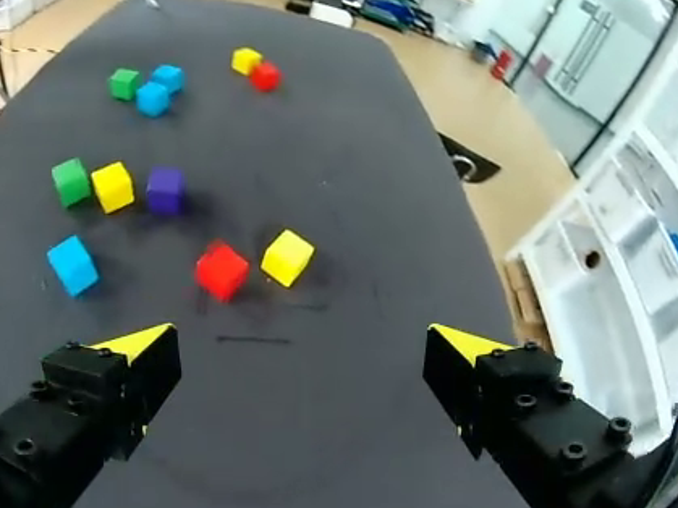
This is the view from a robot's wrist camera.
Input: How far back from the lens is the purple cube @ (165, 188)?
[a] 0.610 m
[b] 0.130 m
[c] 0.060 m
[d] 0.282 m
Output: [d]
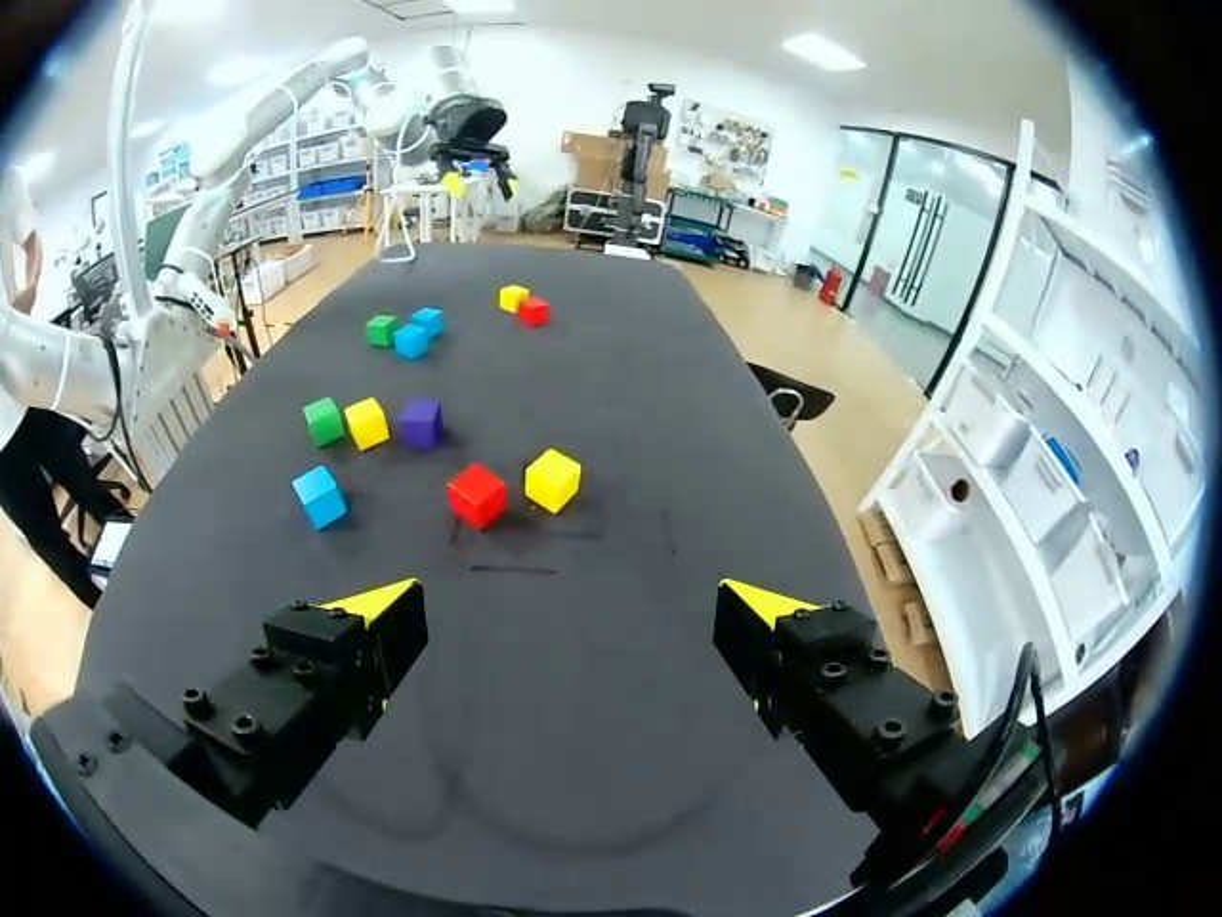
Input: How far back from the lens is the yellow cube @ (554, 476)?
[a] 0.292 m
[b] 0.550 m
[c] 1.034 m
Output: [a]
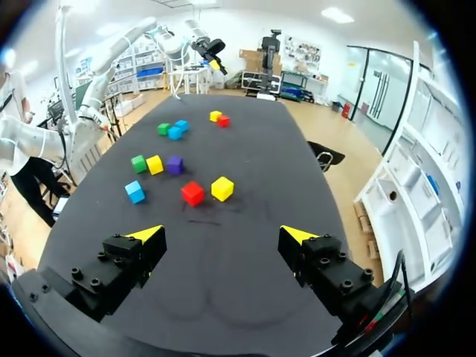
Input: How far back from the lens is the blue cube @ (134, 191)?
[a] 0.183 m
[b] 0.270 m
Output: [b]
